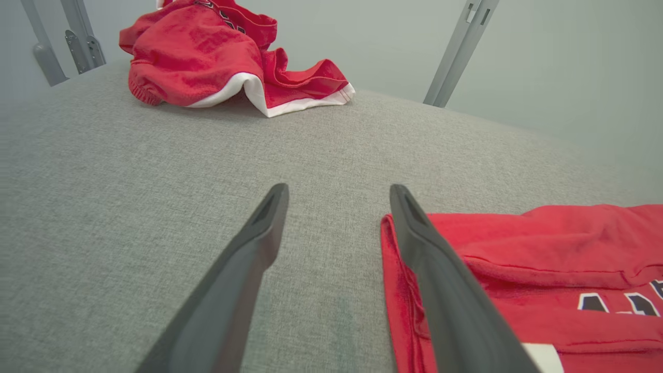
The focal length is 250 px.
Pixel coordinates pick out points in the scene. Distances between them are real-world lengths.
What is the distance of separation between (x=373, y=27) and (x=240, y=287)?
703 mm

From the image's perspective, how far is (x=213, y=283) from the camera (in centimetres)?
6.3

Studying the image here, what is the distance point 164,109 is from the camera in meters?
0.255

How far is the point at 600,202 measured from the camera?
0.904ft

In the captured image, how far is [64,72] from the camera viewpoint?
64.5 cm

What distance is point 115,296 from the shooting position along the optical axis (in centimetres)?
13.4

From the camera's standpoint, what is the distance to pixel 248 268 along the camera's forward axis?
0.070 m

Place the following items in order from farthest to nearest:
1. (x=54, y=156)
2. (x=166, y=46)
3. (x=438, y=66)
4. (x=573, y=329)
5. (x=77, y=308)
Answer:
(x=438, y=66)
(x=166, y=46)
(x=54, y=156)
(x=573, y=329)
(x=77, y=308)

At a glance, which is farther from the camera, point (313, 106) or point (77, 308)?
point (313, 106)

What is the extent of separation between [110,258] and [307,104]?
23.1 centimetres

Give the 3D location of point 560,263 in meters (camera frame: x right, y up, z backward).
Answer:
(0.161, -0.061, -0.173)

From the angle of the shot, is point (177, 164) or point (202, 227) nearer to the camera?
point (202, 227)

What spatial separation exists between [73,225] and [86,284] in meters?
0.046

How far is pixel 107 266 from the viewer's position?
143mm

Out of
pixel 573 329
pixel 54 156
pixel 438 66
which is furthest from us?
pixel 438 66

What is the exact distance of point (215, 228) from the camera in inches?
6.69

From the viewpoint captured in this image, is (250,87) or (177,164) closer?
(177,164)

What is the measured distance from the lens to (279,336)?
0.135 m

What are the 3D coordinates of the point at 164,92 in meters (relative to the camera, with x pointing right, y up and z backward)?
(-0.160, 0.082, -0.237)

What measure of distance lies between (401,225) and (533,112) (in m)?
0.878

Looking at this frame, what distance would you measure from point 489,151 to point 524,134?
153 millimetres

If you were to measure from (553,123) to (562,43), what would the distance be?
23.5 centimetres

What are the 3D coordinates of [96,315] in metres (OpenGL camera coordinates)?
(-0.125, -0.073, -0.126)
